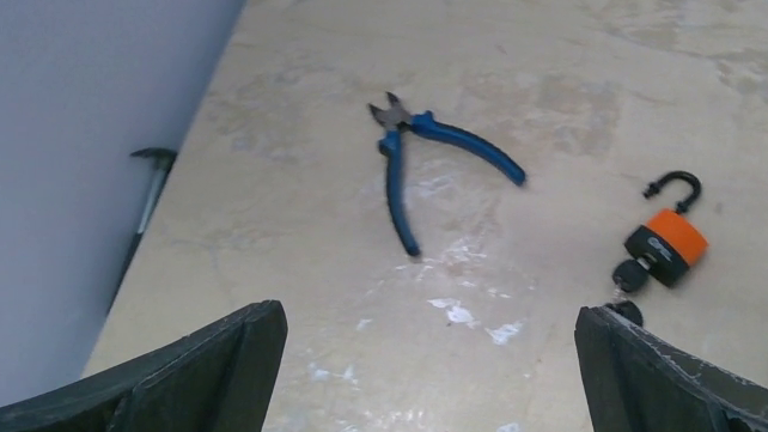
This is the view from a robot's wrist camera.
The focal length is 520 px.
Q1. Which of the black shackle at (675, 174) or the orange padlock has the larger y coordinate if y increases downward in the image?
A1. the orange padlock

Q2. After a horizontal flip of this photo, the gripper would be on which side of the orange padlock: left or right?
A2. right

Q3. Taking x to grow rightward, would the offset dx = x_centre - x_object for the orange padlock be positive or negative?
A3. negative

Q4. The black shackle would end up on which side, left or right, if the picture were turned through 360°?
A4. right

